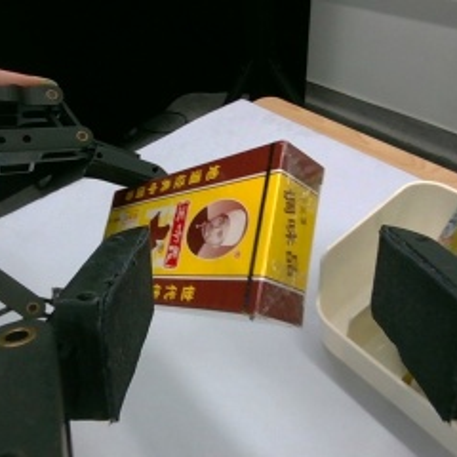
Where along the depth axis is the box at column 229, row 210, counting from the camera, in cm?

15 centimetres

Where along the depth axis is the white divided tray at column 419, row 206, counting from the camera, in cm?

34 centimetres

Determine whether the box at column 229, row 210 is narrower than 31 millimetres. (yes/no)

no

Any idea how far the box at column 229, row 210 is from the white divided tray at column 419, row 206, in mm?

251 millimetres

